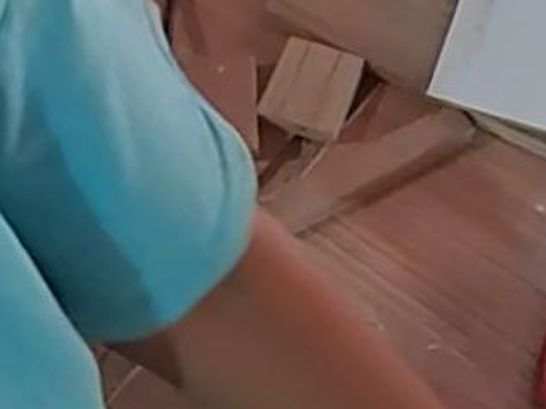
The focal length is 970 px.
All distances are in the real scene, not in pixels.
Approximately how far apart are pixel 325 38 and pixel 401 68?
0.181ft

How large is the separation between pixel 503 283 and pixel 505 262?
0.01 metres

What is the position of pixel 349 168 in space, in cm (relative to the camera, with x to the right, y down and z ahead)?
(4.9, -2.3, 61.8)

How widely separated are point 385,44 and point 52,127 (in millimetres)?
422

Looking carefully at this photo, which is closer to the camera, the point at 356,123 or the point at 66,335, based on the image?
the point at 66,335

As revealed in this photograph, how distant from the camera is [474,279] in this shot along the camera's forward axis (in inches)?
22.79

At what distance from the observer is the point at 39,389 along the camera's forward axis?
0.25 m

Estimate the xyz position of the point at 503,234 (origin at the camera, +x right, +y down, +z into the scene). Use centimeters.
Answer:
(14.1, 1.8, 58.8)

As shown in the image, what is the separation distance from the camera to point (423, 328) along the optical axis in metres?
0.57

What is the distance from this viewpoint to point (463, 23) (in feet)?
2.10

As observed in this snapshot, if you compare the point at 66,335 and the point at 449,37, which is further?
the point at 449,37

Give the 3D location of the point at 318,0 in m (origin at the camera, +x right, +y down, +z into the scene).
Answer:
(0.031, -0.140, 0.659)

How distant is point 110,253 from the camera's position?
300mm

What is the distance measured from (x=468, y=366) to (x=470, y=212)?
0.10m

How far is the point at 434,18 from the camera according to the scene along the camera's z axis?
0.65 meters

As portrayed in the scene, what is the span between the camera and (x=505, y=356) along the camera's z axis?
55.7 centimetres

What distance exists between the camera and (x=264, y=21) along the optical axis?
675mm

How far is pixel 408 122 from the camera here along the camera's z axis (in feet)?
2.05

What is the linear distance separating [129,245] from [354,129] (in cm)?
35.5

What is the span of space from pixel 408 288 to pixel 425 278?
12 mm
